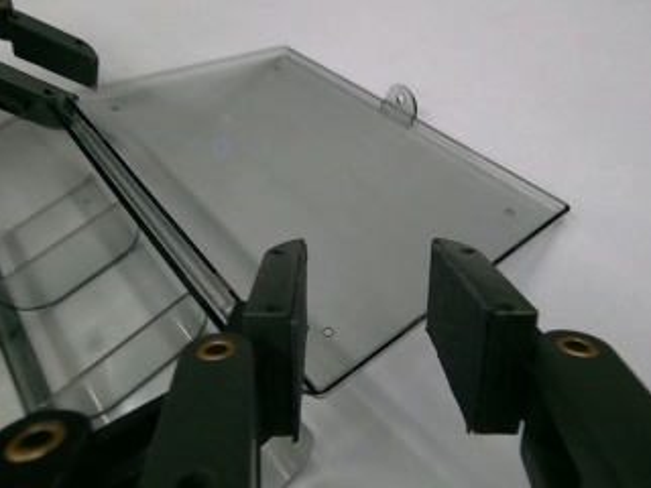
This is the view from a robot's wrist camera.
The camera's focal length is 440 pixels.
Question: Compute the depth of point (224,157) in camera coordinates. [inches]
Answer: Point (224,157) is at a depth of 8.7 in.

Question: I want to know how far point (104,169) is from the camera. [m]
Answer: From the lens, point (104,169) is about 0.159 m away.

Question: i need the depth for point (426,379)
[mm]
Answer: The distance between the lens and point (426,379) is 144 mm.

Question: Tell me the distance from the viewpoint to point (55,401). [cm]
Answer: The estimated depth of point (55,401) from the camera is 15.9 cm.

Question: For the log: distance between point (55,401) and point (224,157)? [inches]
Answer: Between point (55,401) and point (224,157), the distance is 5.0 in.

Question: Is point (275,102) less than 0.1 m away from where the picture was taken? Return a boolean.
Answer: false

